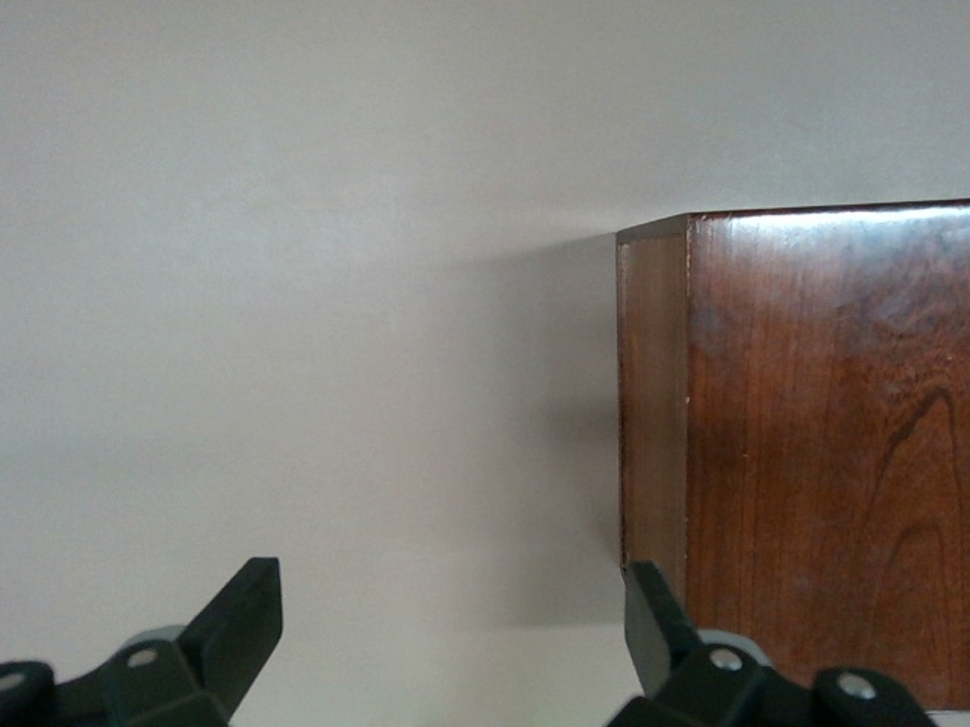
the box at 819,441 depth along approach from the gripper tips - 20.6 centimeters
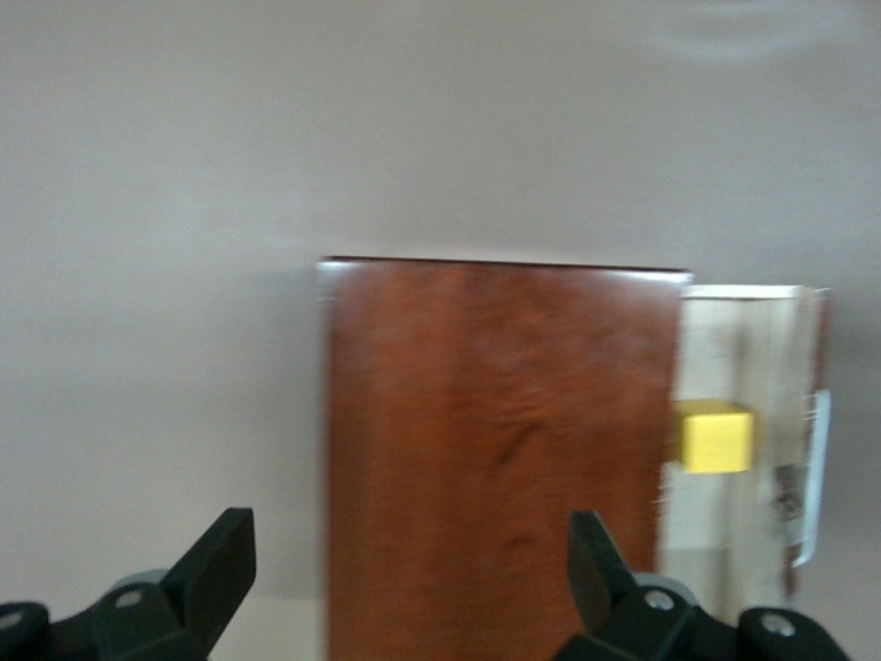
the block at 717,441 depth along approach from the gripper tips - 25.3 centimeters
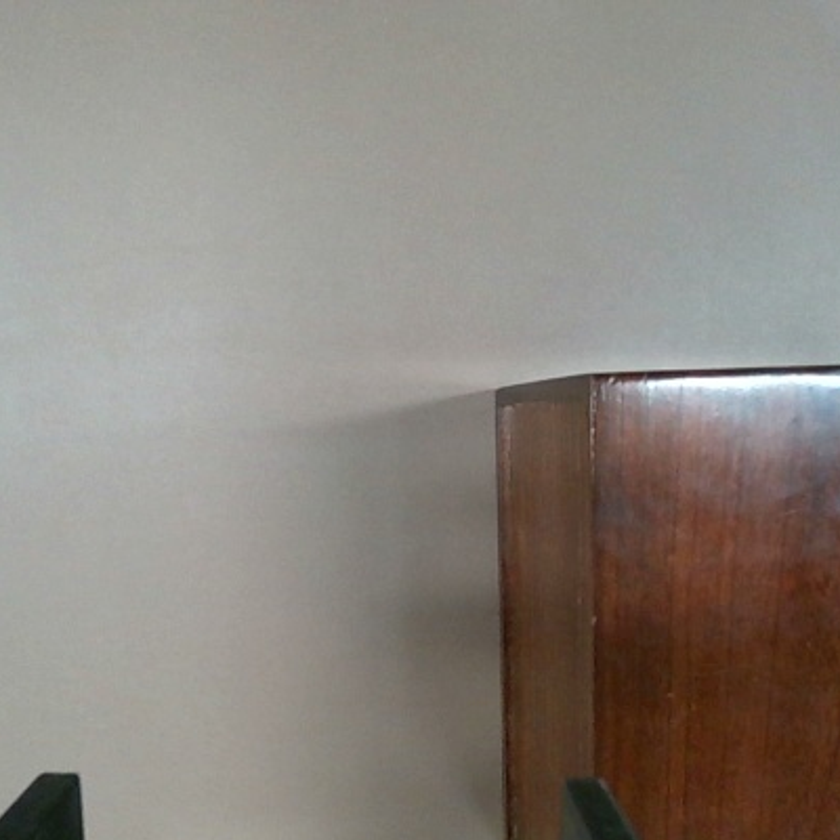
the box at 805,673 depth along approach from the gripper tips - 22.2 centimeters
